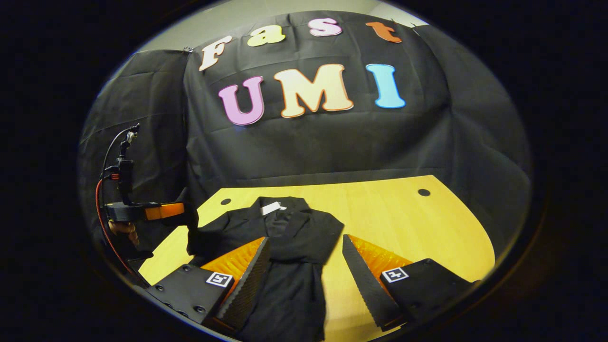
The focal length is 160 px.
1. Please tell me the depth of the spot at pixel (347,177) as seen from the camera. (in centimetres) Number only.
78.9
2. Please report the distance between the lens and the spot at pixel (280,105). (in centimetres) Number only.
66.4
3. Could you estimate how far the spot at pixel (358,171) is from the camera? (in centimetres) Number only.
76.3
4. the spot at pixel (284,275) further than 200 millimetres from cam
Yes
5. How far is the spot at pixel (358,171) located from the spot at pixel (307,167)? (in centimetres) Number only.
26.5
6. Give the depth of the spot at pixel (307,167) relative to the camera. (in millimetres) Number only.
808
